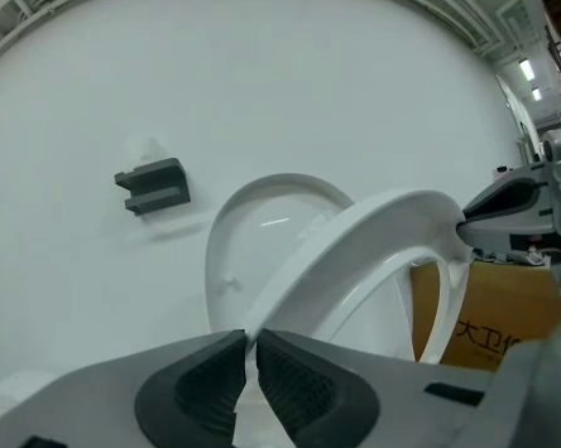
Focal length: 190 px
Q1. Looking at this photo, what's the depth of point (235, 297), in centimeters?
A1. Approx. 30.7 cm.

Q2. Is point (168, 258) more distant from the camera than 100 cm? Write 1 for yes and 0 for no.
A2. 0

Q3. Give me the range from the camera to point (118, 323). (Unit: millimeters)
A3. Approx. 398 mm.

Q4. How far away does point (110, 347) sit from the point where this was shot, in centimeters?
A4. Approx. 37.9 cm.

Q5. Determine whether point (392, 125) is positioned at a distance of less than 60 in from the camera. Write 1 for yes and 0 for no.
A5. 1

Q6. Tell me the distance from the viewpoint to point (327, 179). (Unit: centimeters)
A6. Approx. 60.2 cm.

